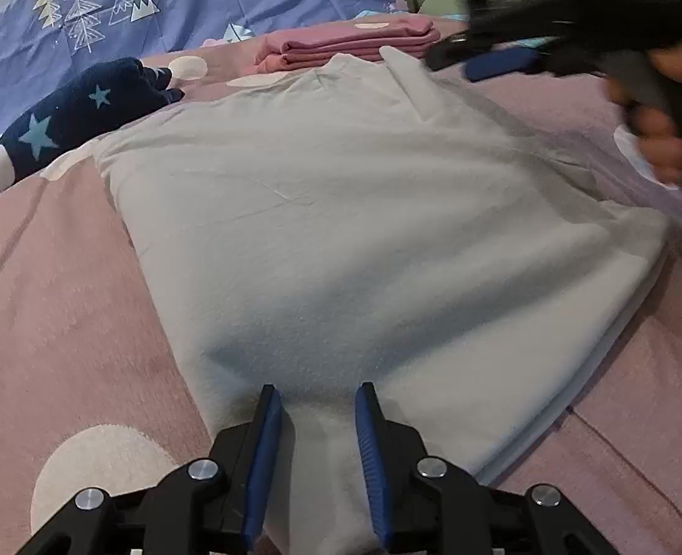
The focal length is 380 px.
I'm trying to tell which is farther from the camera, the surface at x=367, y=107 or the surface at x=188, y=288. surface at x=367, y=107
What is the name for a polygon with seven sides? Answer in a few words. a heptagon
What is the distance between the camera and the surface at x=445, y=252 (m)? 0.143
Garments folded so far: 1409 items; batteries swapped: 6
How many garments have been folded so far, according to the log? 1409 items
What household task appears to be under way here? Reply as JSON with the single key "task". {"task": "folding clothes"}
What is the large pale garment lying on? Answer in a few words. a pink bedspread with pale spots
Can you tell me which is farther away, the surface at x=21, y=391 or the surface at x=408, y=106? surface at x=408, y=106
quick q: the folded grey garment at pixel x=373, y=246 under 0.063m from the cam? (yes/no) no
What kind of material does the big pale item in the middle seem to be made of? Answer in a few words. soft fabric
